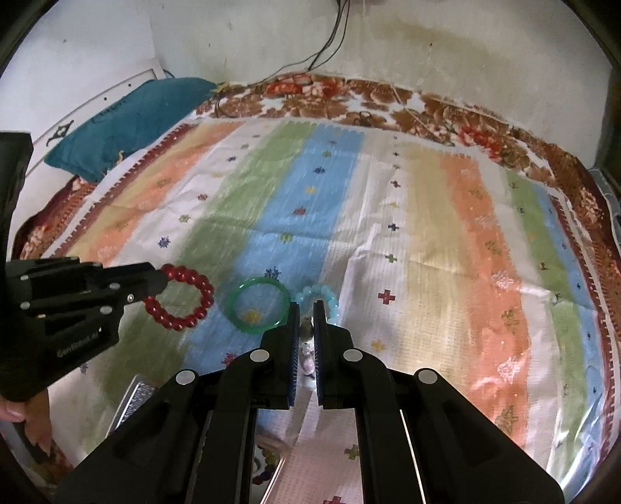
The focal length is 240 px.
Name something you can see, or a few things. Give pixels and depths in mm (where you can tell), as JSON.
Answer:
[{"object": "light blue bead bracelet", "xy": [324, 293]}, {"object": "pale grey-and-white bead bracelet", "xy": [306, 342]}, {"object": "green bangle", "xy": [259, 306]}, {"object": "teal cushion", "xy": [127, 116], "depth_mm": 506}]

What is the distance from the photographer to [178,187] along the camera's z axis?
16.25 inches

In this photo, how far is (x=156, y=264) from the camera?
11.64 inches

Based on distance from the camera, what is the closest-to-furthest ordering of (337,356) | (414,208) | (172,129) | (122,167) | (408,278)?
(337,356) → (408,278) → (414,208) → (122,167) → (172,129)

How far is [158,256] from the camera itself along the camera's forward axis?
0.306 m

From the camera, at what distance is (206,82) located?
2.327ft

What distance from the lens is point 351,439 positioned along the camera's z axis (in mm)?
166

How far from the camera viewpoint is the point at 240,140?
0.517 meters

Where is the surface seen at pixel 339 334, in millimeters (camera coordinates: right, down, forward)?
(12, 32, 91)

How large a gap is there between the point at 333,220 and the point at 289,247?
0.078 meters

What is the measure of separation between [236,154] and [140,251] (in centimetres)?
28.8

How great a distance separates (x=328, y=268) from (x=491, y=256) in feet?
0.867

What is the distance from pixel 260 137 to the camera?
0.522m

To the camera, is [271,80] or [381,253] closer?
[381,253]

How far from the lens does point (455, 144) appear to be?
0.517 meters

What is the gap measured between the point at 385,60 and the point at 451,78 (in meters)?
0.238

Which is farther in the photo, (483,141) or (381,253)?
(483,141)

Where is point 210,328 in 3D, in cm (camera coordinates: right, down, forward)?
(-11.3, 8.6, 24.5)
